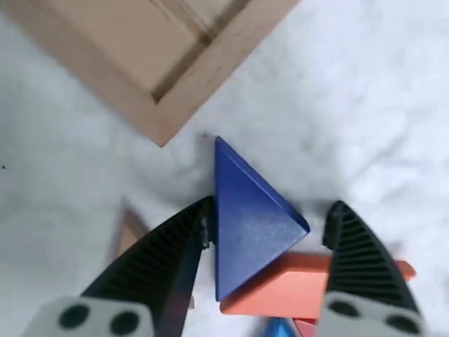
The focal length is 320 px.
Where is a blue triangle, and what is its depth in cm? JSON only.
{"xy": [245, 217], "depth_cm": 11.3}
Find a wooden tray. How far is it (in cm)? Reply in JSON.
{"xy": [224, 64], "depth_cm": 9.6}
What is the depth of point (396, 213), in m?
0.118
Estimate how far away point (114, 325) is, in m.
0.071
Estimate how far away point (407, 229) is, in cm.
12.0
